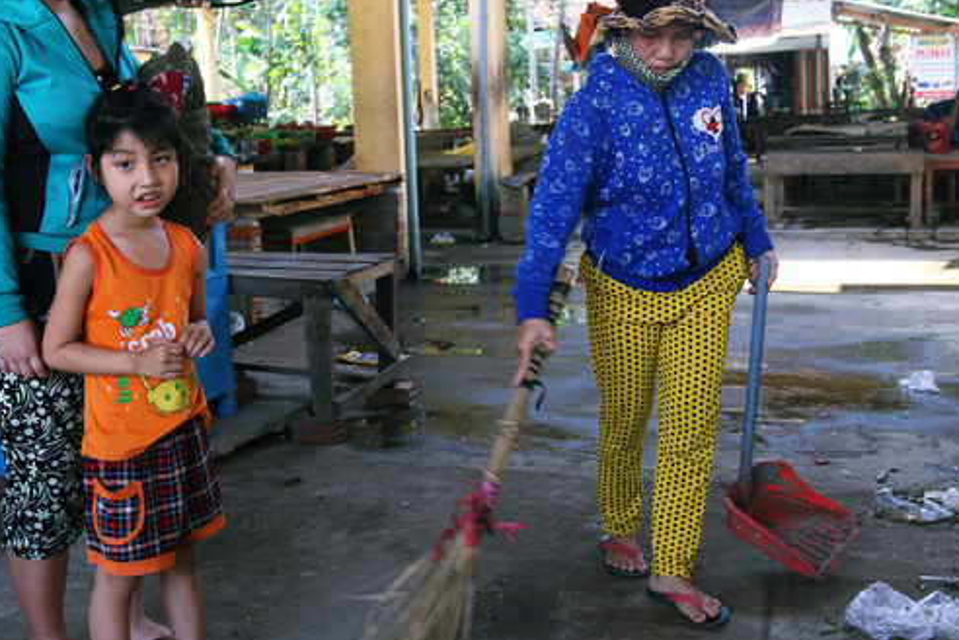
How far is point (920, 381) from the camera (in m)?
5.004
